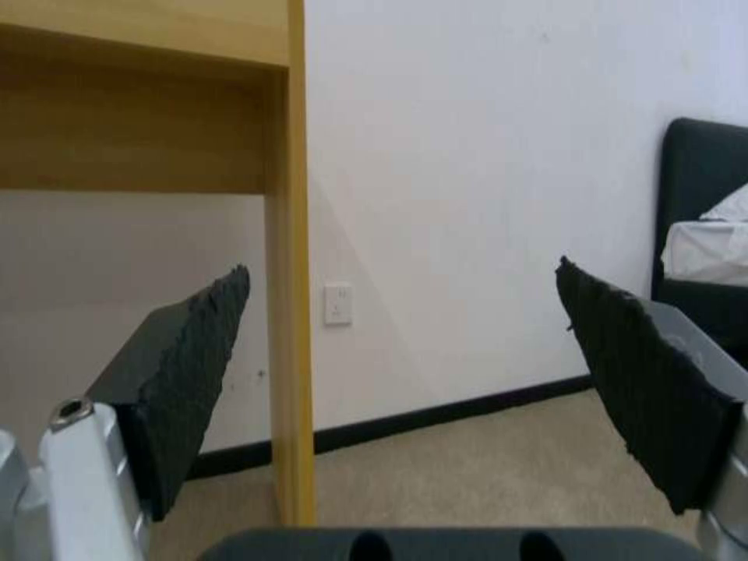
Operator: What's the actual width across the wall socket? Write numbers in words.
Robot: Three inches
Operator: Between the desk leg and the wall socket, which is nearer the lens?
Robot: The desk leg
